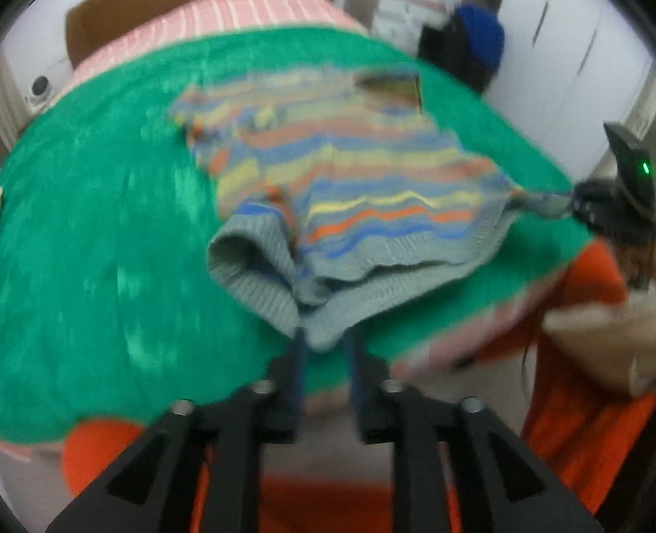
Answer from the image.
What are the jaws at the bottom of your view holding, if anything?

Nothing; they look open and empty

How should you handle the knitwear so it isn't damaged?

Grip gently, avoid snagging or stretching it

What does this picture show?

A striped knitted garment lies on a green cloth-covered surface, with your open gripper in front of it and another dark gripper-like device at the right by its sleeve.

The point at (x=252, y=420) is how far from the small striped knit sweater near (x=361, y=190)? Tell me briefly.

Around 219 mm, point to point.

